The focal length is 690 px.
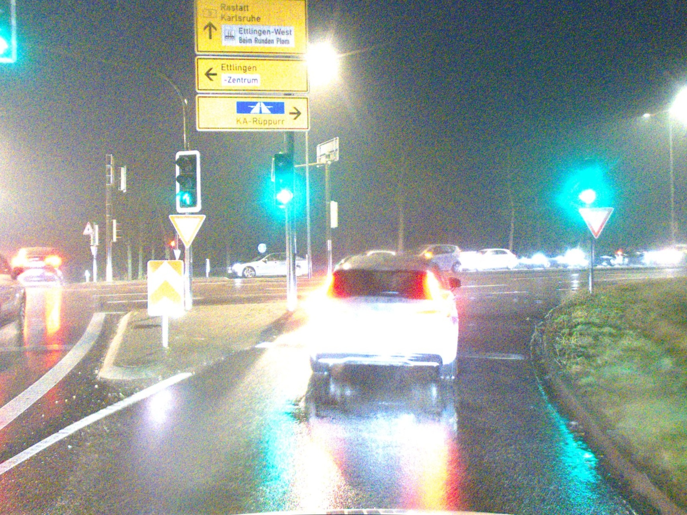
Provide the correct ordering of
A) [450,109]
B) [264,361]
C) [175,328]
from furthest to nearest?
[450,109], [175,328], [264,361]

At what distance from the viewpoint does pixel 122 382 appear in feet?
26.5

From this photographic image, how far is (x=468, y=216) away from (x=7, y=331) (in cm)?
5613

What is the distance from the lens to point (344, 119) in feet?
52.1

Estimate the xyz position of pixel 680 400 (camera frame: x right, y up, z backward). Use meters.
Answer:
(3.04, -1.23, -6.24)

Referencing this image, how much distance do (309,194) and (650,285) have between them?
50.7ft

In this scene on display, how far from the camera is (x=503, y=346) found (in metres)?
11.1

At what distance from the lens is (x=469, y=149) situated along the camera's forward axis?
67.0m

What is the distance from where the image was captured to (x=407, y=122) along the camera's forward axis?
172ft

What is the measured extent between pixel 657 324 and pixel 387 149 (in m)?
40.7

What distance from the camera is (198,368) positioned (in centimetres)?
892

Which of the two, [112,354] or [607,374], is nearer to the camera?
[607,374]

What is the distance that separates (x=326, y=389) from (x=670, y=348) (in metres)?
4.99

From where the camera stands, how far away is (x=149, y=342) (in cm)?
1032

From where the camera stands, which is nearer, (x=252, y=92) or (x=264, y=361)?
(x=264, y=361)

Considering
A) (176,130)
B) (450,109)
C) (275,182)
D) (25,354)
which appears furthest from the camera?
(450,109)

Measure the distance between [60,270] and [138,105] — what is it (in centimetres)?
2074

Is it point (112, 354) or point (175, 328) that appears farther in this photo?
point (175, 328)

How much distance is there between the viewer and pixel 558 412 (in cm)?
681

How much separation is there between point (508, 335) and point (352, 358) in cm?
546

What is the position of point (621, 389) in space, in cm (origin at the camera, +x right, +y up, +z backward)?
(280, -128, -700)

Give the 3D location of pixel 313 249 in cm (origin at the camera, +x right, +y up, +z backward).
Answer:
(-136, 36, -3166)

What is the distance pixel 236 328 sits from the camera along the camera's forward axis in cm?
1258
